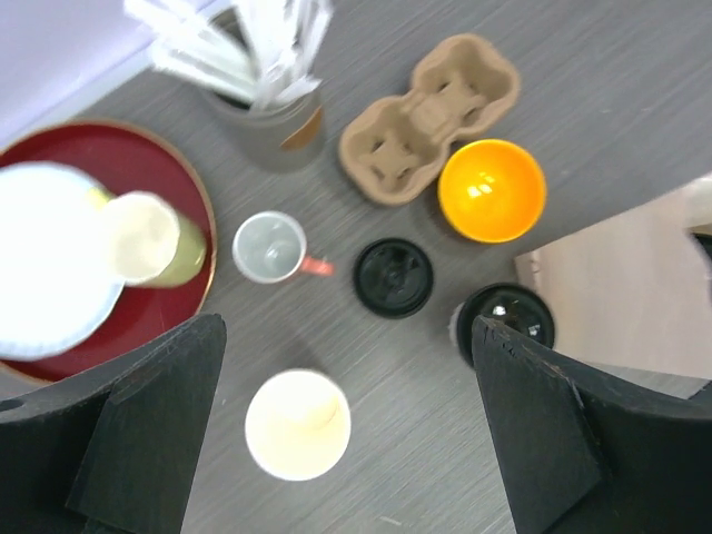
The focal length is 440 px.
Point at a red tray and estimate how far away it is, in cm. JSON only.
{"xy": [125, 156], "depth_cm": 51.3}
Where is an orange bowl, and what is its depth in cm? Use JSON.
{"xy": [493, 184], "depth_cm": 49.3}
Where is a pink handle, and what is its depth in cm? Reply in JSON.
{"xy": [313, 266], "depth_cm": 43.9}
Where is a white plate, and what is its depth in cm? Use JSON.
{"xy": [58, 289], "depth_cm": 47.9}
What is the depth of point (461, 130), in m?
0.469
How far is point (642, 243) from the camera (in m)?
0.292
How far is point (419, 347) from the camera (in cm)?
50.0
